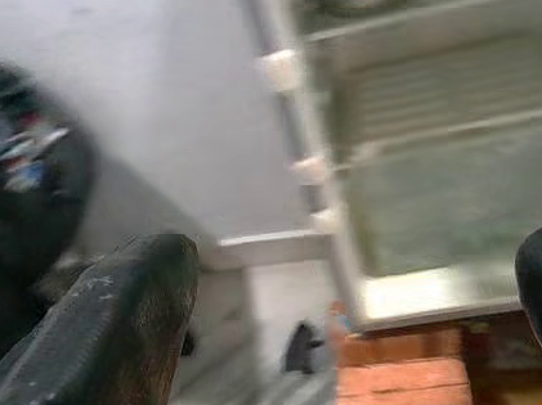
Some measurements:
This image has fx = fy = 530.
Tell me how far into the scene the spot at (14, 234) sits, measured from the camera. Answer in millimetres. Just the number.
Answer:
834
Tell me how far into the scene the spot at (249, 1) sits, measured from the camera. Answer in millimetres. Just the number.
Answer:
527
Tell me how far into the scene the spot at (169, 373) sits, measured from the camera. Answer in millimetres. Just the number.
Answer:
88
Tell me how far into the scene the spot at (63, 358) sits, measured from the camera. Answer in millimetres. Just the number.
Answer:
61
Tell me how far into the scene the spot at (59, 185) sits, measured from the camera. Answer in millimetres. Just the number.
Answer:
923
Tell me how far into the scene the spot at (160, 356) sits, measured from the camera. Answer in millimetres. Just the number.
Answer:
82
